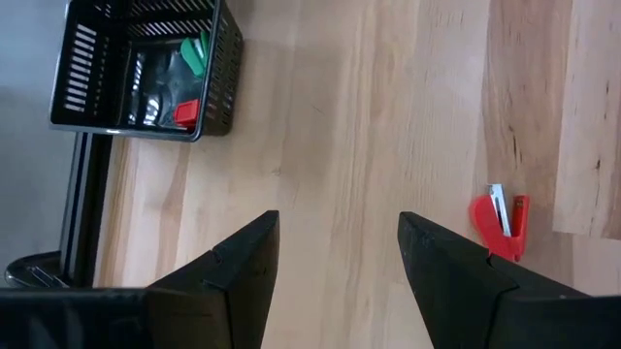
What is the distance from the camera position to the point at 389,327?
20.5 centimetres

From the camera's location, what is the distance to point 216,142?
0.262 meters

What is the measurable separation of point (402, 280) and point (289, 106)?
0.149 m

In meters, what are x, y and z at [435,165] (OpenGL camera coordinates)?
(0.080, 0.008, -0.204)

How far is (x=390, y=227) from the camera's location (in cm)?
21.0

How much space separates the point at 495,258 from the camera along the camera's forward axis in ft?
0.234

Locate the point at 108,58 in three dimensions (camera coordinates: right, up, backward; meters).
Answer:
(-0.187, 0.109, -0.285)

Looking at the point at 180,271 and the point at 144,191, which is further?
the point at 144,191

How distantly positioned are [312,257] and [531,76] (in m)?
0.183

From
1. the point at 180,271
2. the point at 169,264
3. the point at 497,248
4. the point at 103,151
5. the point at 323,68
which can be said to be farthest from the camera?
the point at 103,151

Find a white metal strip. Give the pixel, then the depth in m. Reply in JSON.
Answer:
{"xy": [501, 226], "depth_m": 0.177}

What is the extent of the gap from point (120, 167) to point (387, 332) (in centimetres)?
27.3

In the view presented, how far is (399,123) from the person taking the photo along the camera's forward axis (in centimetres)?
21.4

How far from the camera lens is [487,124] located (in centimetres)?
19.6

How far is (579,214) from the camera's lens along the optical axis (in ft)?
0.580

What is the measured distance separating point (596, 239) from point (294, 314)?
0.191 metres

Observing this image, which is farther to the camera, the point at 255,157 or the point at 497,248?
the point at 255,157

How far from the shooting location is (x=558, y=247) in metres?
0.179
